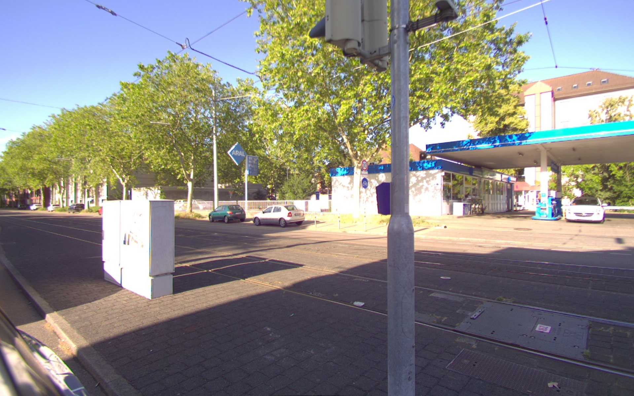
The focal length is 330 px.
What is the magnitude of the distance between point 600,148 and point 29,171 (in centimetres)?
8059

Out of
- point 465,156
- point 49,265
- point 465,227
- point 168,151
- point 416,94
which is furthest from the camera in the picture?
point 168,151

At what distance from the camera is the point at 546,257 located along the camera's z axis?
813 centimetres

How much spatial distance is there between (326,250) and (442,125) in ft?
49.3

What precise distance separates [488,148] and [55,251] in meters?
22.1

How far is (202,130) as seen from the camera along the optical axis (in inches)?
1274

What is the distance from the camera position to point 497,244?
39.6ft

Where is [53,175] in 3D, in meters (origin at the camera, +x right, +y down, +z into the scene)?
(-47.36, -3.74, 60.38)

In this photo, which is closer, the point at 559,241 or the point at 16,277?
the point at 16,277

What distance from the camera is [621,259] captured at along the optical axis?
25.5 ft

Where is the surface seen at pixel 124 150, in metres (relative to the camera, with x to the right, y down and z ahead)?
(-21.24, -5.13, 37.24)

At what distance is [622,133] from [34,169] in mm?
75215

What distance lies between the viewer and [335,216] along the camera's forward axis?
23.5 meters

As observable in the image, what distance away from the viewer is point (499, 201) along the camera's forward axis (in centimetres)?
3540

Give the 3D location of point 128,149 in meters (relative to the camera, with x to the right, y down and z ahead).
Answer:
(-19.25, -4.79, 34.61)

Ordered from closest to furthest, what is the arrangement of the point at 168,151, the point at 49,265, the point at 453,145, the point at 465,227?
the point at 49,265 < the point at 465,227 < the point at 453,145 < the point at 168,151

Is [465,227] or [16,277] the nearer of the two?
[16,277]

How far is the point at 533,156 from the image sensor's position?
999 inches

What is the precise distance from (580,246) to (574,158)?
19.8 m

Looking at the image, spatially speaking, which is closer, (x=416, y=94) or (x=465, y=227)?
(x=416, y=94)

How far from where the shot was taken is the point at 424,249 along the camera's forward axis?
32.1ft

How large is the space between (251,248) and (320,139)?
46.6 ft

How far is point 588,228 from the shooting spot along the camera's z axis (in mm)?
15487
